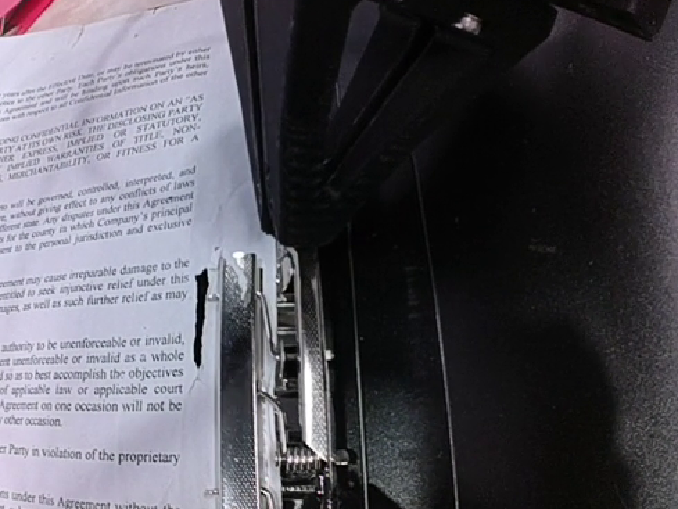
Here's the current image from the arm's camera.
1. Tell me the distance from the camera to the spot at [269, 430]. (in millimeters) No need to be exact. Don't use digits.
One hundred four millimetres
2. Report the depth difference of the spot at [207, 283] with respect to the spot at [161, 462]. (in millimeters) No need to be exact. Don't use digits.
Twenty-one millimetres
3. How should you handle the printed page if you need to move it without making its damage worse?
Release whatever is holding it first, then lift it gently by an intact part, away from the tear.
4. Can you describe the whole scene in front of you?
A page of printed legal text lies on the left, with a torn spot near its right edge beside a shiny metal clip mechanism with a spring. A dark gripper part reaches down from the top toward the clip. The right side is mostly a black, slightly textured surface with faint lines running down it.
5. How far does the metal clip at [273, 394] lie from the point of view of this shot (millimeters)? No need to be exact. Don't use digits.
One hundred eight millimetres
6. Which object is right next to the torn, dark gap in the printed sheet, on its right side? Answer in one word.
Clip
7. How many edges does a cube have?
Twelve edges
